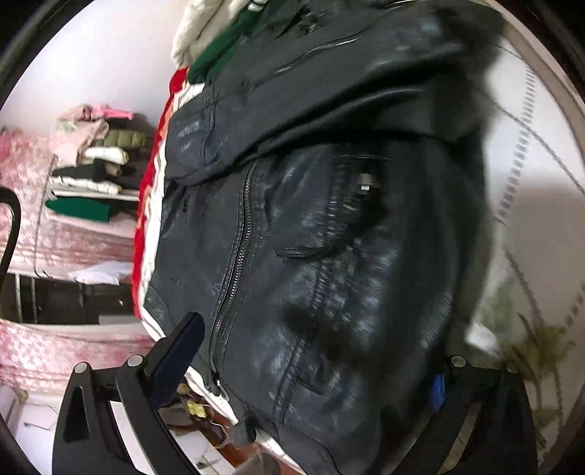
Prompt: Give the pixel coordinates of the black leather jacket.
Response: 329,238

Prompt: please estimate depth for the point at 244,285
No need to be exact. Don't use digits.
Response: Six inches

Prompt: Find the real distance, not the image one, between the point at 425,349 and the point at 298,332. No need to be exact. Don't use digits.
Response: Three inches

